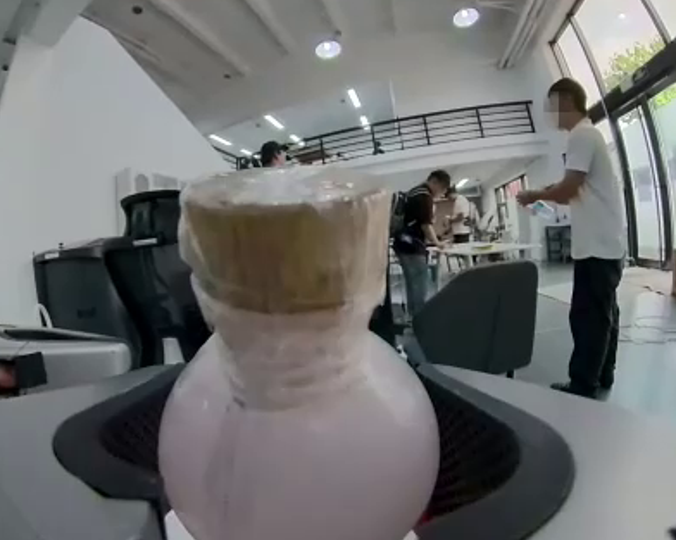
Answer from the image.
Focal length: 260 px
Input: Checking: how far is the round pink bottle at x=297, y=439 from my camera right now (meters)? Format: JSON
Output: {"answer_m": 0.06}
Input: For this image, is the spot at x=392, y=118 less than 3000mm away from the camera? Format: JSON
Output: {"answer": false}
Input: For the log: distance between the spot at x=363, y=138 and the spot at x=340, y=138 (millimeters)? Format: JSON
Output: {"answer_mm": 506}
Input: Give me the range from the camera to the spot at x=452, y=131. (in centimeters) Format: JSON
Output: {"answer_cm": 476}
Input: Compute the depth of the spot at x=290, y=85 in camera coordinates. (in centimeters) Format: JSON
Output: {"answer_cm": 494}
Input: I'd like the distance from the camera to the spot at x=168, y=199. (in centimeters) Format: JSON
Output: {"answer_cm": 71}
